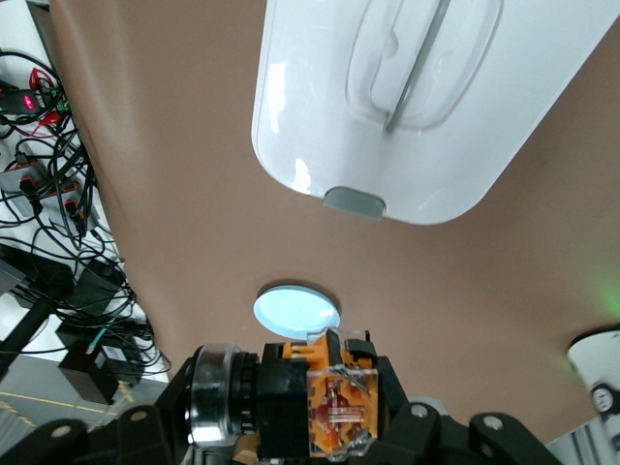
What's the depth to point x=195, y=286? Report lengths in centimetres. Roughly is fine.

80 cm.

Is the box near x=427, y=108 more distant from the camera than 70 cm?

No.

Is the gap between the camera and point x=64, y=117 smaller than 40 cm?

No.

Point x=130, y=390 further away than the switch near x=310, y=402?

Yes.

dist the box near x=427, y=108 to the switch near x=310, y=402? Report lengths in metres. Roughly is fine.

0.27 m.

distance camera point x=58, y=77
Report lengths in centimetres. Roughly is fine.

52 cm.

